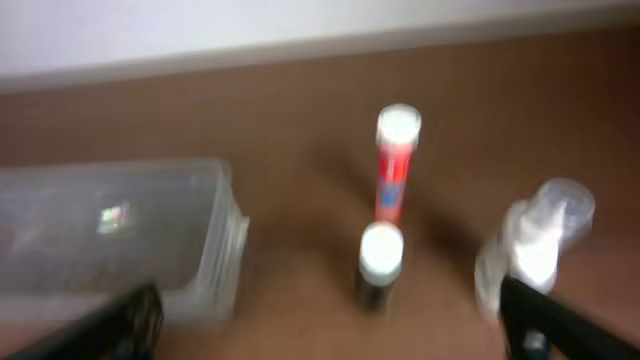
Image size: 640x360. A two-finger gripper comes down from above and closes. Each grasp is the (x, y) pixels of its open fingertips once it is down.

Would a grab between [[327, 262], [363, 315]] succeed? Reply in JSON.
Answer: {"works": false, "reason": "slips"}

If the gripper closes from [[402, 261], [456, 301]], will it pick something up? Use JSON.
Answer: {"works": false, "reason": "finger_hits_object"}

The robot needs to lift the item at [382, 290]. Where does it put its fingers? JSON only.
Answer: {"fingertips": [[347, 260], [412, 270]]}

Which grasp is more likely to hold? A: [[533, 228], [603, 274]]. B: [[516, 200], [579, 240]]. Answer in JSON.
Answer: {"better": "B", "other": "finger_hits_object"}

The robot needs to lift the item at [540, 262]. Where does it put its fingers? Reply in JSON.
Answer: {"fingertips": [[510, 190], [560, 271]]}

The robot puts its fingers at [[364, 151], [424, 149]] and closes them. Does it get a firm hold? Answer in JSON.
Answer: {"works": true}

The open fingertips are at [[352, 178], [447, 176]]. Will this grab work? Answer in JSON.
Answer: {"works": false, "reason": "slips"}

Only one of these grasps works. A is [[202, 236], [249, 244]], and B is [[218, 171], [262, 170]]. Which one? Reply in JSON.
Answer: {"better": "A", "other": "misses"}

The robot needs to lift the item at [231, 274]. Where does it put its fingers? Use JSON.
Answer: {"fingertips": [[194, 259], [248, 255]]}

